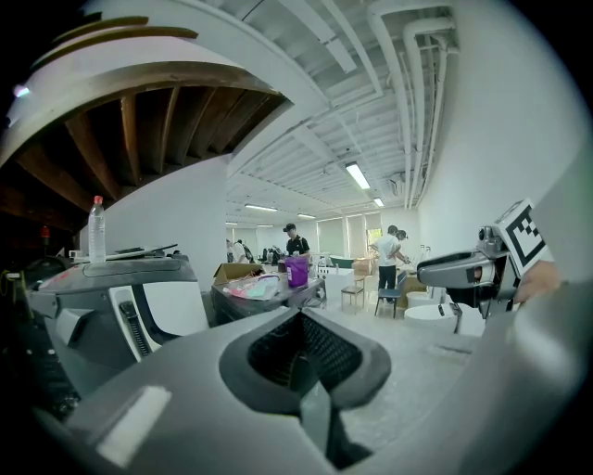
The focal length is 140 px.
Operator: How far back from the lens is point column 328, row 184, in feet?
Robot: Point column 328, row 184 sits about 11.3 feet away.
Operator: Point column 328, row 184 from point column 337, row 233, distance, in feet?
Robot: Around 7.1 feet.
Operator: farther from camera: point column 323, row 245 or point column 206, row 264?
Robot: point column 323, row 245
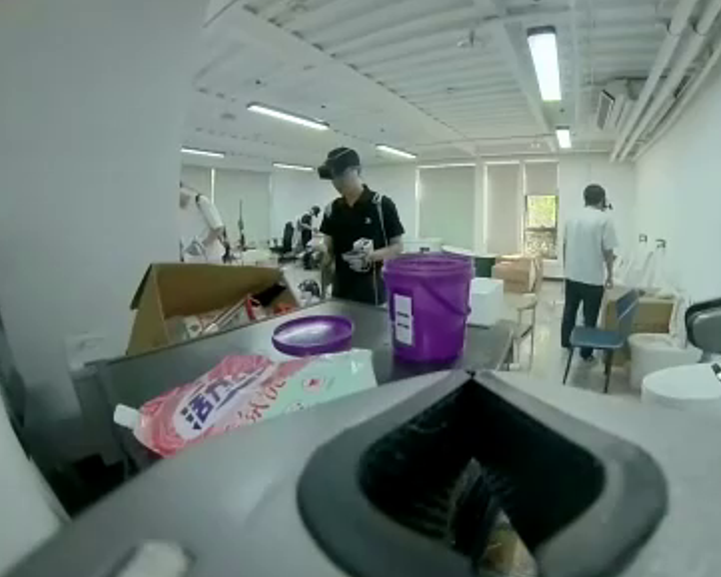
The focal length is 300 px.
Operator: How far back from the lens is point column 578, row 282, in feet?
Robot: Point column 578, row 282 sits about 7.0 feet away.
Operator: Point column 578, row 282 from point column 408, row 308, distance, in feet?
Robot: Around 7.8 feet.
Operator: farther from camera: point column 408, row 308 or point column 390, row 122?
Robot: point column 390, row 122
